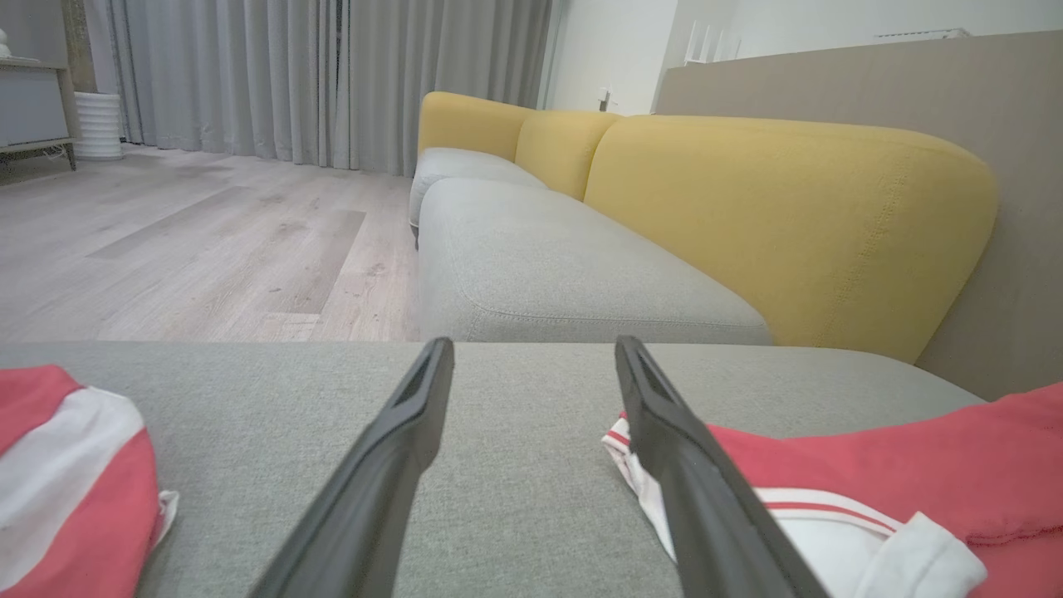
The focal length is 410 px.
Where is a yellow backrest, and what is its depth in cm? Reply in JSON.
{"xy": [832, 217], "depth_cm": 65.4}
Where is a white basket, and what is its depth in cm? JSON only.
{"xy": [97, 146], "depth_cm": 213.0}
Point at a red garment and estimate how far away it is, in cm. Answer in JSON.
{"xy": [965, 466], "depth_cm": 26.6}
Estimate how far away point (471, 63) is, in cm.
315.8
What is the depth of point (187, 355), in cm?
29.7
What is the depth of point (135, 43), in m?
2.510
